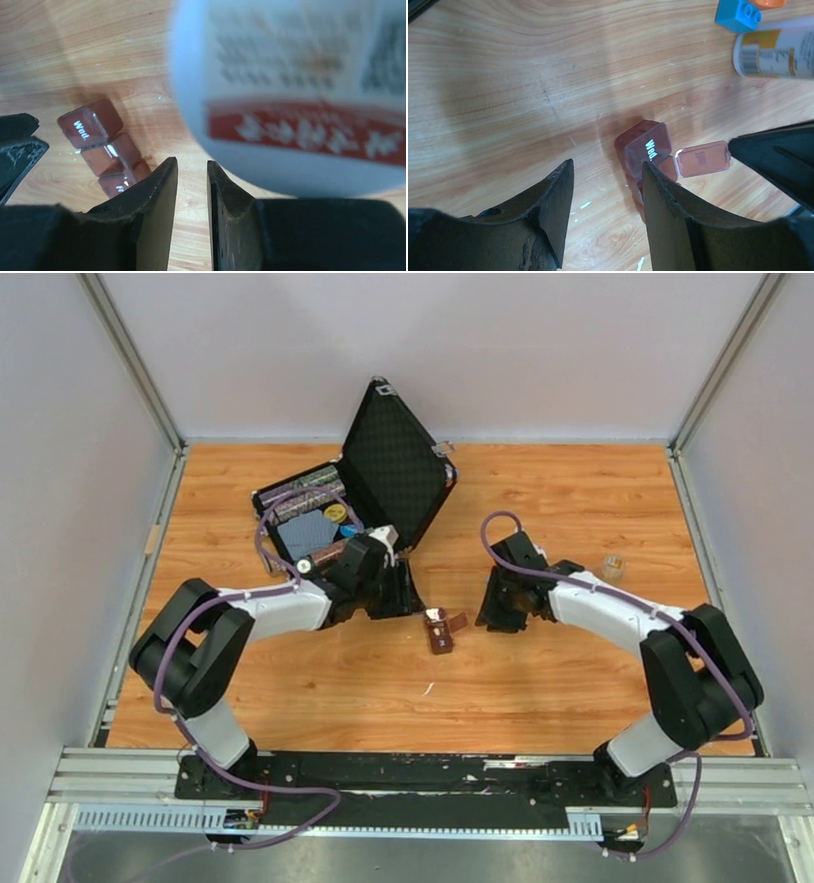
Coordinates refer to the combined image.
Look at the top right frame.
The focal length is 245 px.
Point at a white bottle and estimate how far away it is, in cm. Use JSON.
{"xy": [789, 48], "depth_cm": 19.3}
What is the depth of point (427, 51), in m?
0.11
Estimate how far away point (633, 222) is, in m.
0.22
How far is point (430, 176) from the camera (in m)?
0.13
